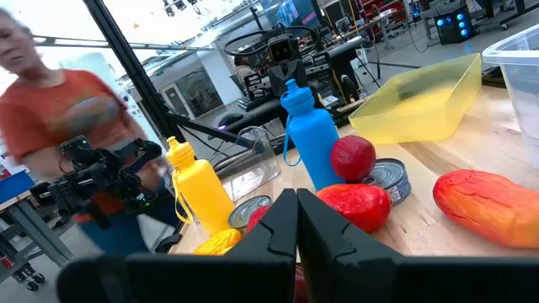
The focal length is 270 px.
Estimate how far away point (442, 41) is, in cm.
468.7
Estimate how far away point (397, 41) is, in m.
5.58
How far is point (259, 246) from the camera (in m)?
0.06
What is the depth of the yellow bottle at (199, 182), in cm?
47.0
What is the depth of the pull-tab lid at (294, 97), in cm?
44.4
